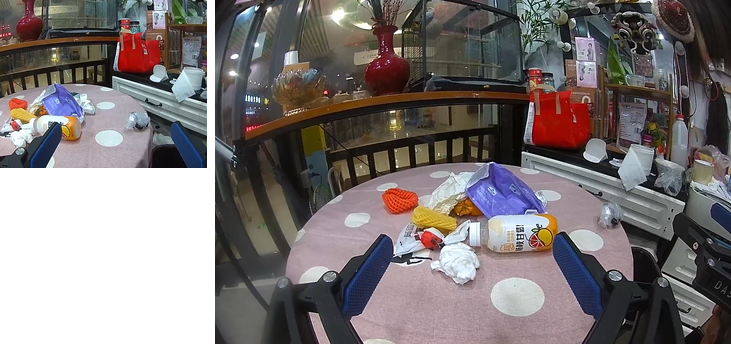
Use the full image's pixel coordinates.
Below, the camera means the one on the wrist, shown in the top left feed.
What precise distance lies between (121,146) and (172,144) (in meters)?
0.326

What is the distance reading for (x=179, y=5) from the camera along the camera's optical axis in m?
0.612

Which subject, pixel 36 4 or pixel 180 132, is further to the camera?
pixel 36 4

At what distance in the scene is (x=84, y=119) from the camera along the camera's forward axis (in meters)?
0.420

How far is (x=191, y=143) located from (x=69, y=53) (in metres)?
1.500

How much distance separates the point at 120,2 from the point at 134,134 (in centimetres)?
127.8

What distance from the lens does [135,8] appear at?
1.170 meters

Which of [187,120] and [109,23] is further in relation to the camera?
[109,23]

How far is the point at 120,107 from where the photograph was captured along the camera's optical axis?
0.493m

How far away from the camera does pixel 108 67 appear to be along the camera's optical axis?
156.3 cm

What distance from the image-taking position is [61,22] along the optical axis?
33.57 inches

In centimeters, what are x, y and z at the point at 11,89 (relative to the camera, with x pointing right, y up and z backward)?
(-92.1, -5.5, -112.1)

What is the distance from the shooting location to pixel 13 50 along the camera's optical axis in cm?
59.9

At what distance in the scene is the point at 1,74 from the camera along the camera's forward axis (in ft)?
3.553

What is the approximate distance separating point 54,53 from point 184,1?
1315mm

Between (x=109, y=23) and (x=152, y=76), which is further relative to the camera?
(x=109, y=23)

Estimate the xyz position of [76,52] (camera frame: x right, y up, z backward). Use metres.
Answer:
(-0.313, 0.360, -1.493)
